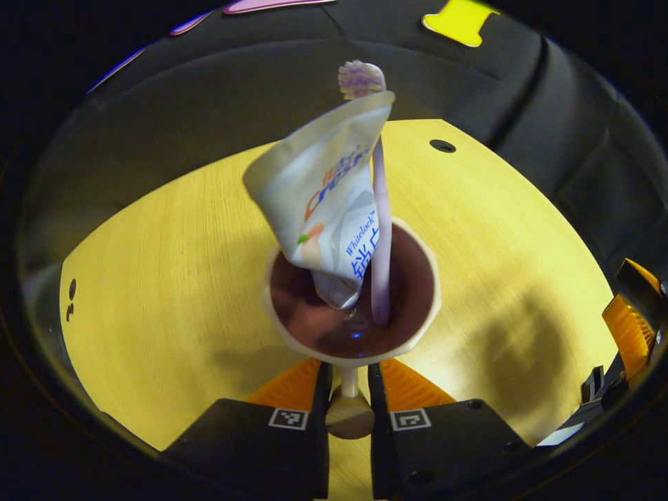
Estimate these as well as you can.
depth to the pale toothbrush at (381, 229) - 9.6 cm
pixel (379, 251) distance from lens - 9.8 cm
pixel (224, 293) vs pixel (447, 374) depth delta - 4.3 cm
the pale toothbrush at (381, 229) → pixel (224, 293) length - 18.2 cm
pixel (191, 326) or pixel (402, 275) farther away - pixel (191, 326)
